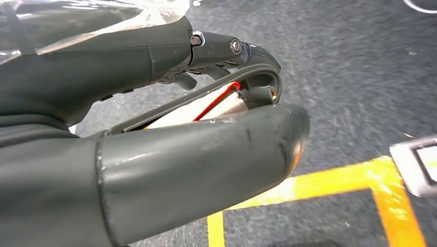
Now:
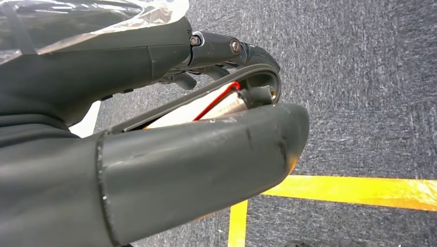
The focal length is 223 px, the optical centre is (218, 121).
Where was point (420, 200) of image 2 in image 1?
[353, 182]
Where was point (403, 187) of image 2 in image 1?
[340, 175]
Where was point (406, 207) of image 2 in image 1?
[346, 190]
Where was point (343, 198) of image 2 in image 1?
[300, 195]
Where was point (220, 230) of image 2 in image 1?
out of view
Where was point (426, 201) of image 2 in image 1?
[357, 182]
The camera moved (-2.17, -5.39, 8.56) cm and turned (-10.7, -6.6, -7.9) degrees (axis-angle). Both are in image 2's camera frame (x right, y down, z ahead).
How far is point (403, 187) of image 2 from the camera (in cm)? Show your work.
Match in image 1: (340, 175)
Lens distortion: small
Corrected for the turn = (340, 175) rotated by (10.7, 6.6, 7.9) degrees = (364, 153)
Parallax in x = 364 − 403 = -39 px
Pixels from centre = 364 − 218 = 146 px
Depth = (focal length × move right − pixels from centre × move ahead) / parallax = (223 × (-2.17) − 146 × 8.56) / (-39) = (-483.91 − 1249.76) / (-39) = -1733.67 / (-39) = 44.5 cm
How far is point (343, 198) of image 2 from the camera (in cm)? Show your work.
Match in image 1: (300, 195)
Lens distortion: small
Corrected for the turn = (300, 195) rotated by (10.7, 6.6, 7.9) degrees = (317, 166)
Parallax in y = 166 − 198 = -32 px
Pixels from centre = 166 − 121 = 45 px
Depth = (focal length × move down − pixels from centre × move ahead) / parallax = (223 × (-5.39) − 45 × 8.56) / (-32) = (-1201.97 − 385.2) / (-32) = -1587.17 / (-32) = 49.6 cm
